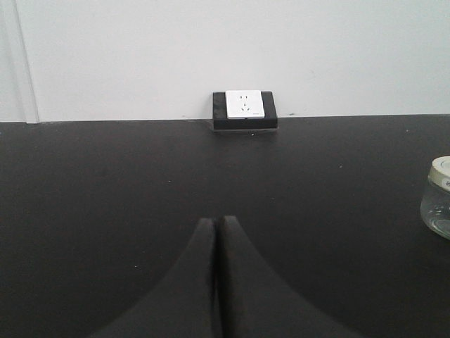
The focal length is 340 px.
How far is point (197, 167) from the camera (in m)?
0.598
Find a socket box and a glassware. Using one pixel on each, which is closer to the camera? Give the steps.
Socket box: pixel (245, 107), depth ≈ 79.2 cm
Glassware: pixel (437, 204), depth ≈ 39.8 cm
Compare the depths: 39.8 < 79.2
Closer: glassware
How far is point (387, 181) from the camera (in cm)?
54.4
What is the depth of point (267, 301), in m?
0.069
